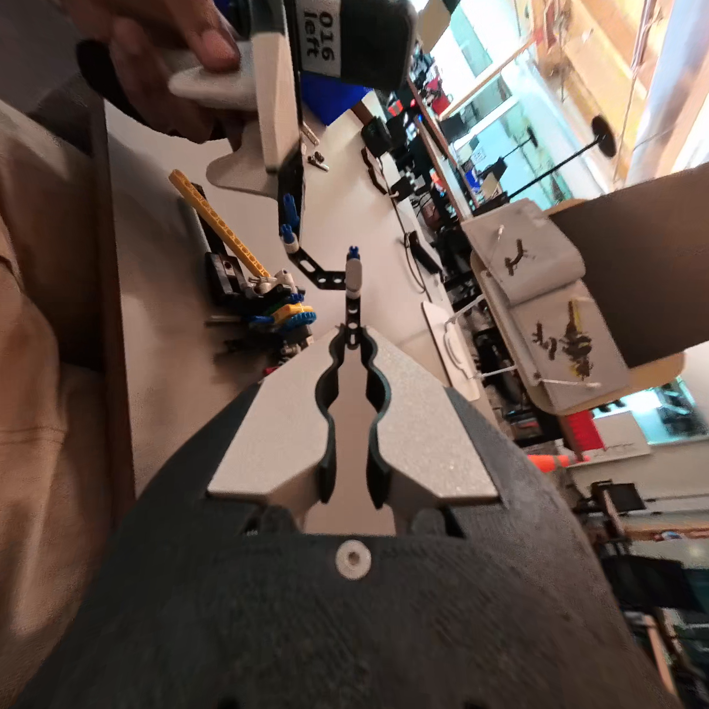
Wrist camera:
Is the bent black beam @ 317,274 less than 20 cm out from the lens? yes
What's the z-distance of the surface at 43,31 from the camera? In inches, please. 22.8 in
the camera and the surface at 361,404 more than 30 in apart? no
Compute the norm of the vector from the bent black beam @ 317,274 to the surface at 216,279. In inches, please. 4.1 in
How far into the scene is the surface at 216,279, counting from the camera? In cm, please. 21.7 cm
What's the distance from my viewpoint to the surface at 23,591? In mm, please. 123 mm
